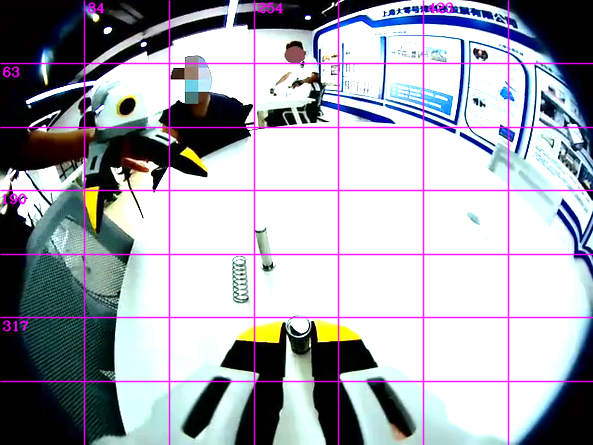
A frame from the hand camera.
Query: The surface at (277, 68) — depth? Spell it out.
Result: Three hundred seventeen centimetres
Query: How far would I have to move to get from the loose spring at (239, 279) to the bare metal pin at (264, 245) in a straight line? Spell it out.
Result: Five centimetres
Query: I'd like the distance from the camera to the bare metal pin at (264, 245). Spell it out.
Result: Eighteen centimetres
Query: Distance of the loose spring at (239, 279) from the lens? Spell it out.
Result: Twenty centimetres
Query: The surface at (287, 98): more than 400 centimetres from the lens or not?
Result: No
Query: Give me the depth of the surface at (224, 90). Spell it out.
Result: Three hundred thirteen centimetres
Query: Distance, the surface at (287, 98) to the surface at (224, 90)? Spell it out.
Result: Two hundred thirty-five centimetres
